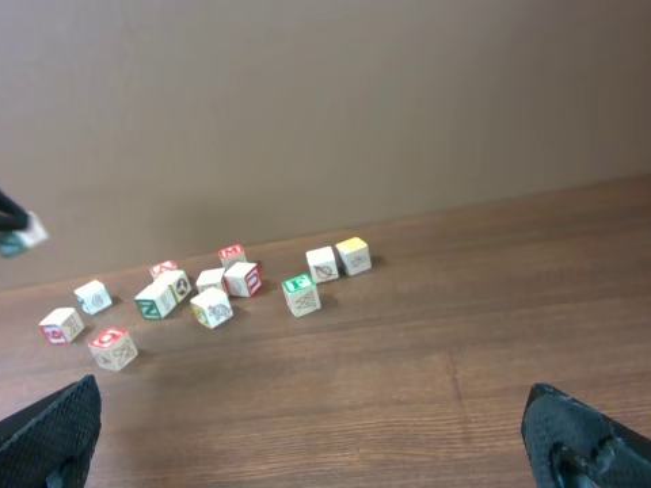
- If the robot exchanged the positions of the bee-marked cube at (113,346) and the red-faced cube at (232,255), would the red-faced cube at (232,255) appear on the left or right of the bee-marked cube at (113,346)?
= left
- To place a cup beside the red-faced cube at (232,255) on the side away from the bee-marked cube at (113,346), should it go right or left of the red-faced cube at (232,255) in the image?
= right
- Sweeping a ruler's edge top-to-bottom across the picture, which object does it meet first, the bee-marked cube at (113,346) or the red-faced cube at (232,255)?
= the red-faced cube
